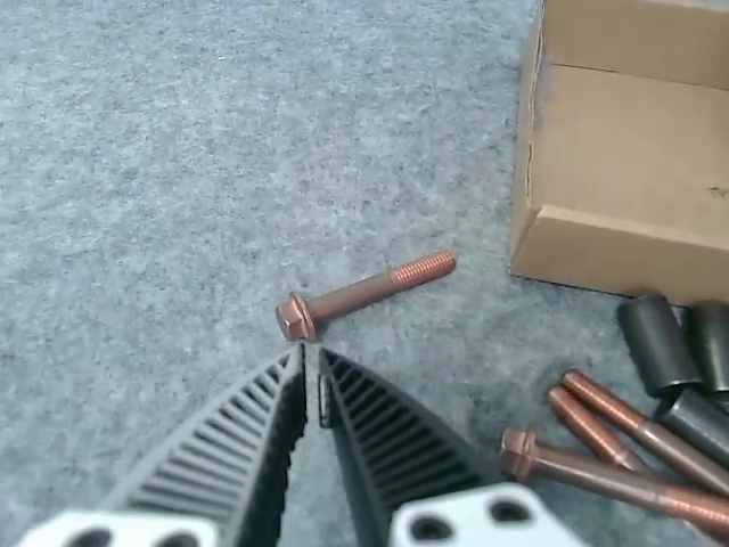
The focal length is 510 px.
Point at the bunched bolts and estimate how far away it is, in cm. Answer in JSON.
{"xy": [595, 430], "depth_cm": 16.7}
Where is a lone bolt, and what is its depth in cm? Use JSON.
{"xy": [359, 294], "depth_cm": 19.2}
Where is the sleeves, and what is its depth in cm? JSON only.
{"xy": [672, 348], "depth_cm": 17.6}
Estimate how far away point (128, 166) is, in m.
0.227
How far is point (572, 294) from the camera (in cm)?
20.2
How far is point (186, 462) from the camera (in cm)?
8.6
